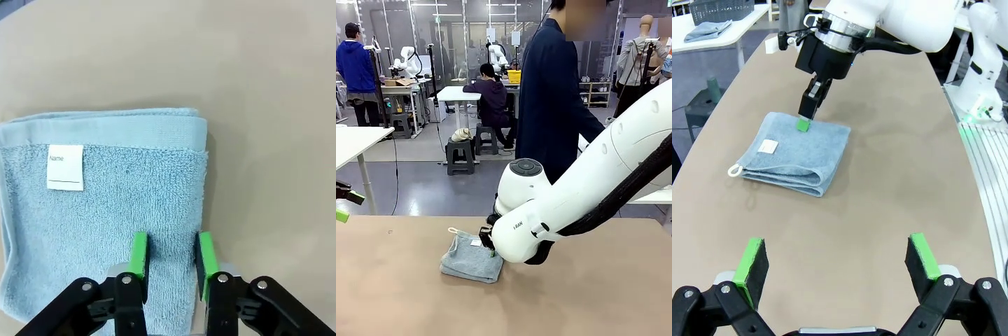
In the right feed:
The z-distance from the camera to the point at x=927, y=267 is 4 inches.
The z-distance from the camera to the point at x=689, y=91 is 81 inches.
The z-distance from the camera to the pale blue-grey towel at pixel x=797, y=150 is 19 inches.
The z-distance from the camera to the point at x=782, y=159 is 18 inches.
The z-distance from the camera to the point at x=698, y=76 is 88 inches.
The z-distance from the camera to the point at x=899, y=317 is 12 inches.
